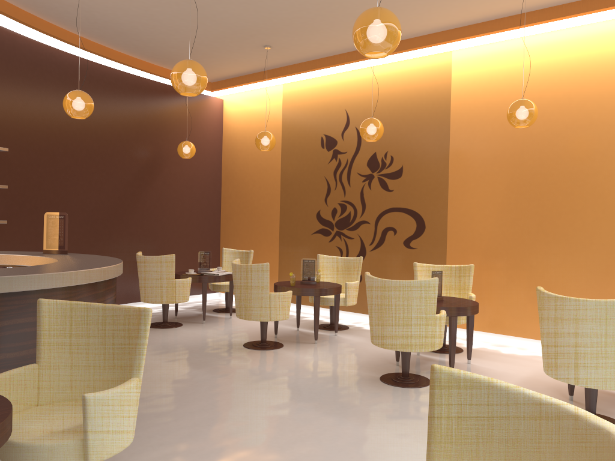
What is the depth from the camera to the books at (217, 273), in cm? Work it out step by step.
Opposite edges: (199, 272), (232, 273)
Actual size parallel to the image plane ≈ 48.0 cm
Apparent size = √((232 − 199)² + (273 − 272)²) = 33 px
Focal length ≈ 530 px
Depth = focal length × actual size ÷ apparent size = 530 × 48.0 ÷ 33 = 770.9 cm
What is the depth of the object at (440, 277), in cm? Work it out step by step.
Opposite edges: (438, 270), (438, 296)
Actual size parallel to the image plane ≈ 27.8 cm
Apparent size = 296 − 270 = 26 px
Depth = focal length × actual size ÷ apparent size = 530 × 27.8 ÷ 26 = 566.7 cm
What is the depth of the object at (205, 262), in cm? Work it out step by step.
Opposite edges: (204, 251), (204, 272)
Actual size parallel to the image plane ≈ 31.5 cm
Apparent size = 272 − 251 = 21 px
Depth = focal length × actual size ÷ apparent size = 530 × 31.5 ÷ 21 = 795.0 cm
